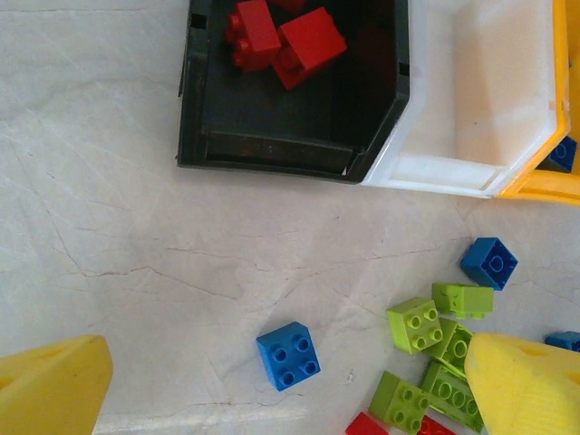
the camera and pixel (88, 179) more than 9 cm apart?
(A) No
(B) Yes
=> B
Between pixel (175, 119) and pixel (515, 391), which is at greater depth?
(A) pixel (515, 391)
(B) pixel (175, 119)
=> B
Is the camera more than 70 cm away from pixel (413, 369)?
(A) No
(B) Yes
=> A
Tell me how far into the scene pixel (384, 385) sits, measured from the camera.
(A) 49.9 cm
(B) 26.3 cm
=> B
